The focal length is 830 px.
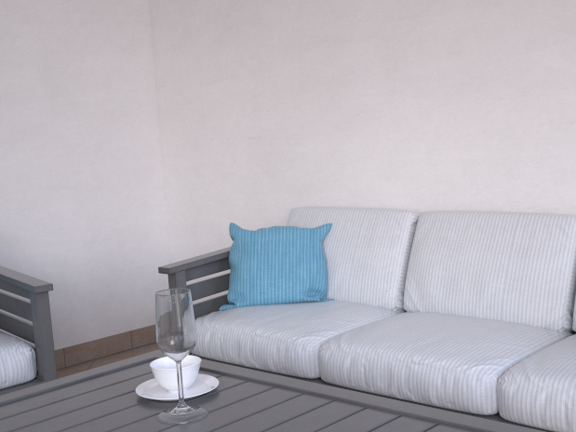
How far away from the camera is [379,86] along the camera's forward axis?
3444 millimetres

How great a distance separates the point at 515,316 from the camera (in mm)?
2762

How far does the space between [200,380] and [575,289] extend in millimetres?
1352

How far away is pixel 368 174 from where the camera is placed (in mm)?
3528

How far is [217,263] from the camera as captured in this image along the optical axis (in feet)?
11.1

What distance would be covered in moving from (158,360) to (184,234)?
237cm

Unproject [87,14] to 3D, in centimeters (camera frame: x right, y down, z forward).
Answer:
(-97, -97, 411)

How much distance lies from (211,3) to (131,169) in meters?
0.94

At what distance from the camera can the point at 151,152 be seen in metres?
4.41

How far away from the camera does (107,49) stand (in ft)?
13.8

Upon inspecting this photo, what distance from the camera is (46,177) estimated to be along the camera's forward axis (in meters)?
3.97

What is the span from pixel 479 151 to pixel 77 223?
2.02 m

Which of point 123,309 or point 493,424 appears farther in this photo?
point 123,309

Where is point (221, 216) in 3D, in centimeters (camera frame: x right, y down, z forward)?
(-33, 0, 419)

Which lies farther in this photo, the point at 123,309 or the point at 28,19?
the point at 123,309

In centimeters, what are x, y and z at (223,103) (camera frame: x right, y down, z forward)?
(-31, -55, 408)

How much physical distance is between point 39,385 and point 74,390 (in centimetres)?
11

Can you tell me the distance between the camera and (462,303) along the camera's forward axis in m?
2.90

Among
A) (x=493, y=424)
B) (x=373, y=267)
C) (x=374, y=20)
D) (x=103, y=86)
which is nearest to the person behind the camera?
(x=493, y=424)

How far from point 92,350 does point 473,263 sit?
7.00ft

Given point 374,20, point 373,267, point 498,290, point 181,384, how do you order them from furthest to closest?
1. point 374,20
2. point 373,267
3. point 498,290
4. point 181,384

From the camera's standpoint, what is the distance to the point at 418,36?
130 inches

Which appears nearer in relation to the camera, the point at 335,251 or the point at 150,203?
the point at 335,251
